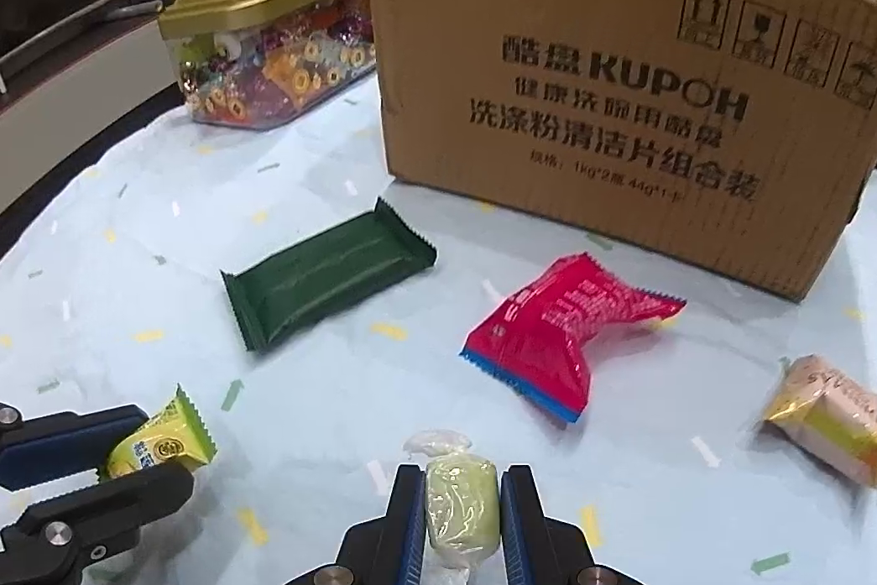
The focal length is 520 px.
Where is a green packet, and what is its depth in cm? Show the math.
Location: (336, 268)
Endpoints: (235, 315), (413, 230)
Apparent size = sqrt((413 - 235)^2 + (315 - 230)^2) = 197 px
True size: about 8.8 cm
Distance = focal length * true size / apparent size = 520 * 8.8 / 197 = 23.2 cm
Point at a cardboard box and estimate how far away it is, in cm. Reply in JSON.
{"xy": [686, 94], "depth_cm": 17.2}
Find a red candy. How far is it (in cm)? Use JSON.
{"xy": [536, 333], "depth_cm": 18.1}
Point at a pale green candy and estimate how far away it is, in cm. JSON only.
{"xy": [461, 515], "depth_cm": 11.3}
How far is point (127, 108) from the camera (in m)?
0.978
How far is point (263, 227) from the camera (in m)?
0.257
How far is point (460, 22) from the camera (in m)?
0.189
